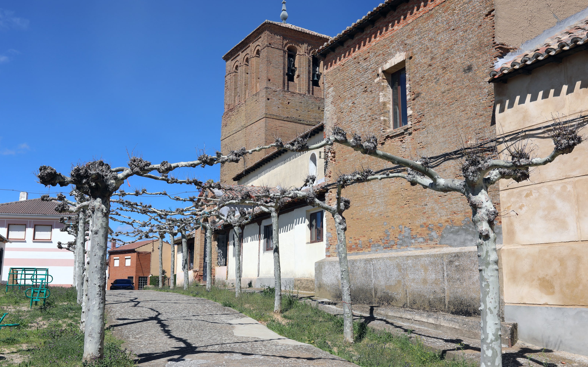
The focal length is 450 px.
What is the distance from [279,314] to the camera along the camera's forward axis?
43.3ft

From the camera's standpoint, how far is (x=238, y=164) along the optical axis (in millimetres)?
33653

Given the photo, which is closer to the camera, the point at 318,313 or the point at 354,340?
the point at 354,340

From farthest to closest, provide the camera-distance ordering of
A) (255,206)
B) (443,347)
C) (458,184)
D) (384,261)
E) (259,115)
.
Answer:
(259,115)
(255,206)
(384,261)
(443,347)
(458,184)

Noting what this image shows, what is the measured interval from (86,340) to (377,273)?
8172 mm

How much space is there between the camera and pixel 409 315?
11011 mm

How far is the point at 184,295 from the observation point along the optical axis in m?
19.3

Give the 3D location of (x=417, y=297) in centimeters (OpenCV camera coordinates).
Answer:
(314, 292, 1138)

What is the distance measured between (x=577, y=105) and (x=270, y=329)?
27.8ft

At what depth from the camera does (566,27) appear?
10624 mm

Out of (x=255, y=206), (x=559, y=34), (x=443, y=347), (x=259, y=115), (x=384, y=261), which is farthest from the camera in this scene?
(x=259, y=115)

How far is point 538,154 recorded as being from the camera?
9282mm

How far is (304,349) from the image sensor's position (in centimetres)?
885

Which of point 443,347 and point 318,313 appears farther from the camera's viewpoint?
point 318,313

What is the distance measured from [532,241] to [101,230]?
27.3 ft

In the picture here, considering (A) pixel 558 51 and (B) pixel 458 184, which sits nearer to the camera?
(B) pixel 458 184

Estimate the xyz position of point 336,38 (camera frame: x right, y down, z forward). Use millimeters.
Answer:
(1484, -5140, 15836)

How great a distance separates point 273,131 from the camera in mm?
32044

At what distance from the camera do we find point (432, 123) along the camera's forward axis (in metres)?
12.1

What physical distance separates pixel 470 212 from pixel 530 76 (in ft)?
10.9

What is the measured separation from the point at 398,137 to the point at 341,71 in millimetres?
3996

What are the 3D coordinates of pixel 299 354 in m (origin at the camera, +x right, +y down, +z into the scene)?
(0.11, 3.26, 8.49)

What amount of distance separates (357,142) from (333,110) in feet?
28.3
